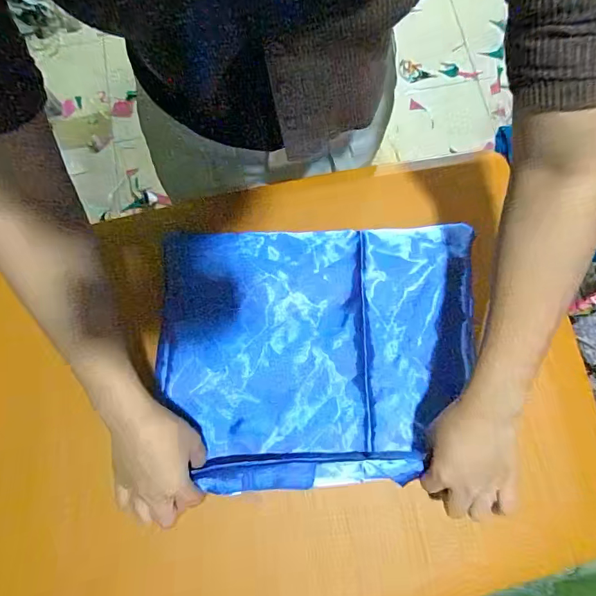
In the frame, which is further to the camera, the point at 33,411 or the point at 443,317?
the point at 33,411

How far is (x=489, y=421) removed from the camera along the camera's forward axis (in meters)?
0.342

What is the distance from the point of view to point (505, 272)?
315mm

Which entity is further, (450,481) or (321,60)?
(450,481)

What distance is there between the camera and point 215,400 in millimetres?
459

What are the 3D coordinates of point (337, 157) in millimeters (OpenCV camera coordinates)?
(52, -181, 529)

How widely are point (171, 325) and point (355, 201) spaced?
0.265 metres

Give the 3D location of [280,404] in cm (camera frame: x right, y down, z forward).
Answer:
(-1.9, 11.7, 46.6)

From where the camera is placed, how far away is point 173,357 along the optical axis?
0.456 m

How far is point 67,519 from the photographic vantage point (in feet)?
2.365

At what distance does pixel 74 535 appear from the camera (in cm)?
71.8

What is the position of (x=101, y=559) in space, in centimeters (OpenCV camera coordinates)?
(-33.8, 44.8, 73.9)

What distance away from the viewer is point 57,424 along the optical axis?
0.761 m

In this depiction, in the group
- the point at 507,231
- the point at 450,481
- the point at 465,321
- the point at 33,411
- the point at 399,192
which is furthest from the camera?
the point at 33,411

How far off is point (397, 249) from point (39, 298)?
13.63 inches

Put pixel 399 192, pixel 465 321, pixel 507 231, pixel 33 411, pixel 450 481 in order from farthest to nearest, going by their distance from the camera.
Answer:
pixel 33 411
pixel 399 192
pixel 465 321
pixel 450 481
pixel 507 231

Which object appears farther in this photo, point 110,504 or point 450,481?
point 110,504

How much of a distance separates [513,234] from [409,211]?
20.5 centimetres

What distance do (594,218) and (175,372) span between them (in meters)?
0.401

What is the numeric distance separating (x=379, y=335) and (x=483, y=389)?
0.139 metres

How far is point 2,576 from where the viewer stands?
1.992 ft

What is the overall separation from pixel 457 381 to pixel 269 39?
1.242ft

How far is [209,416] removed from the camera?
0.454 m
